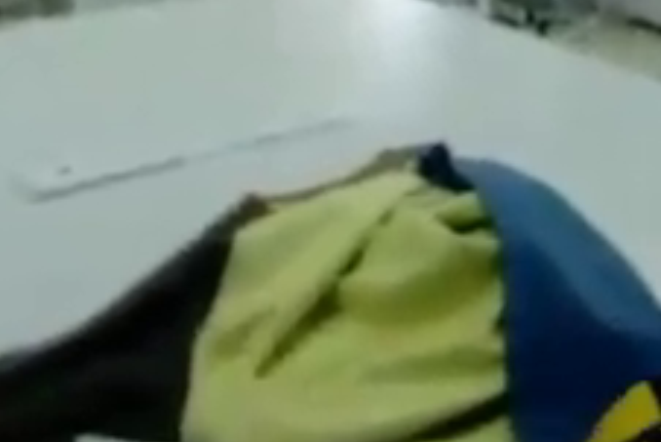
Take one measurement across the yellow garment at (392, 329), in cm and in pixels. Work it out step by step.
Physical size: about 14.8 cm
Edge pixels: (204, 322), (502, 334)
Apparent size = sqrt((502 - 204)^2 + (334 - 322)^2) = 298 px
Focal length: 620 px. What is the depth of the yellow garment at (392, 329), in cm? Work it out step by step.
Depth = focal length * physical size / apparent size = 620 * 14.8 / 298 = 30.8 cm
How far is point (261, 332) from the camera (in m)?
0.303
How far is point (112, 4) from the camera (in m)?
2.251
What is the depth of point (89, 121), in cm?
56.4
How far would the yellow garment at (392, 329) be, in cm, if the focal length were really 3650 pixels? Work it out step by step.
Depth = focal length * physical size / apparent size = 3650 * 14.8 / 298 = 181.3 cm
